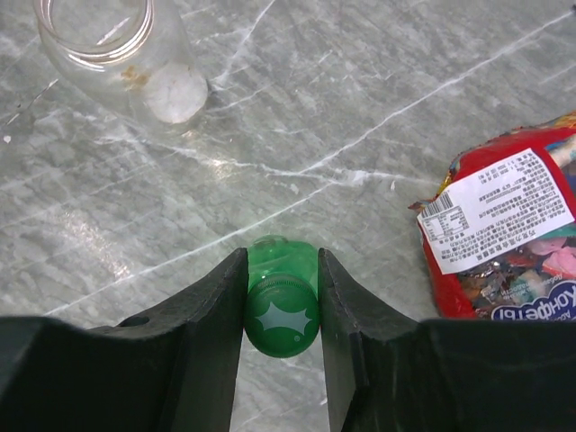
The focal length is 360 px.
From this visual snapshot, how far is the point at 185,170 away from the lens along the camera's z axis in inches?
11.32

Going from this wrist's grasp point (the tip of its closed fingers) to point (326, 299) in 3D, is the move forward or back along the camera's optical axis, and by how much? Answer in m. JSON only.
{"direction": "back", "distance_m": 0.042}

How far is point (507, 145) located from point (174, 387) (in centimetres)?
28.3

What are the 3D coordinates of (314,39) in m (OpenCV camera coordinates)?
(0.017, -0.151, 0.303)

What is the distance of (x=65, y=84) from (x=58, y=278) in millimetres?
156

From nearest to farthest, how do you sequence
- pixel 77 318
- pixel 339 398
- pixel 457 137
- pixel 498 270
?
pixel 339 398
pixel 498 270
pixel 77 318
pixel 457 137

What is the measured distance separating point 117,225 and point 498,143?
30.5 cm

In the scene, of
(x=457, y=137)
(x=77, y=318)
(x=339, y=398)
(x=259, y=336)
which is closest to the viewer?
(x=339, y=398)

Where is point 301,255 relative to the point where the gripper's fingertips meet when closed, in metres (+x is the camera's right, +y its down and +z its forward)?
(0.009, 0.003, 0.033)

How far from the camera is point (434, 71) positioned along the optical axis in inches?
12.26

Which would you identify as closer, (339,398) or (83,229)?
(339,398)

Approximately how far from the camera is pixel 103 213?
11.02 inches

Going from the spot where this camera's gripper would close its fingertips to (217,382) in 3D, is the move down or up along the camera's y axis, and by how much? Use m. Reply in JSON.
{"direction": "down", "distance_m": 0.026}

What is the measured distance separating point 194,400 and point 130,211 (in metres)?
0.239

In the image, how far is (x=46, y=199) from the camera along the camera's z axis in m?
0.277

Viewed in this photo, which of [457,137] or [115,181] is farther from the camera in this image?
[457,137]

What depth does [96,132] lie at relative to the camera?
0.283 m

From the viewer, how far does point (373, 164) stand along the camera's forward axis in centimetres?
30.2

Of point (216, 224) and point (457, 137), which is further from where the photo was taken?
point (457, 137)

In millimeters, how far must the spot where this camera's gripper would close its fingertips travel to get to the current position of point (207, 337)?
69

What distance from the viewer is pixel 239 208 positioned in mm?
290

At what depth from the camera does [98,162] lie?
282mm

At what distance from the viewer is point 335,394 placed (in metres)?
0.085

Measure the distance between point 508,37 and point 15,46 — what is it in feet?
1.382

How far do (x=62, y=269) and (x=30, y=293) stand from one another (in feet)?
0.098

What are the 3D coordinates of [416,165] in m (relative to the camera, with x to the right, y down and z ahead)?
(0.105, -0.042, 0.305)

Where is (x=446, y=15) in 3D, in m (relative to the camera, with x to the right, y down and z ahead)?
(0.137, -0.179, 0.315)
